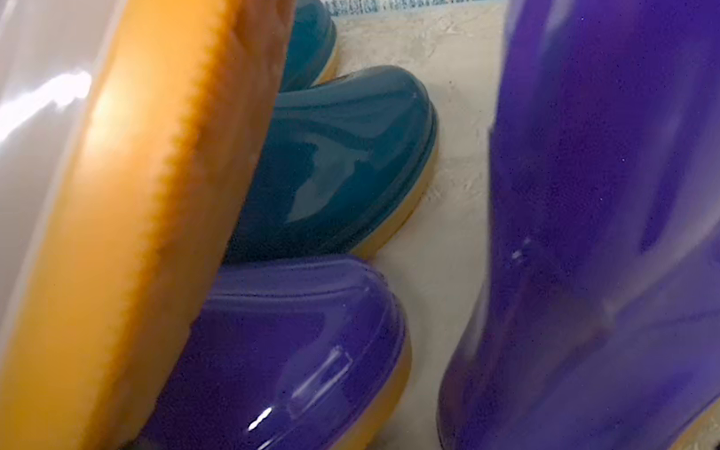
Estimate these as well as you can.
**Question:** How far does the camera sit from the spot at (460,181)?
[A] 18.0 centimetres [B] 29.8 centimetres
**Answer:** B

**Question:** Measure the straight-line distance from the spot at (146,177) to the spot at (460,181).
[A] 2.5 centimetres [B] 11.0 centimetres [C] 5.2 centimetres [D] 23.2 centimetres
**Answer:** D

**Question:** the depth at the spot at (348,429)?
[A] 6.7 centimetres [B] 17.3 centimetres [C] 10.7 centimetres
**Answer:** B

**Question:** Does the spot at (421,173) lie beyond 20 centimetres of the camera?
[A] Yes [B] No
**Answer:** A

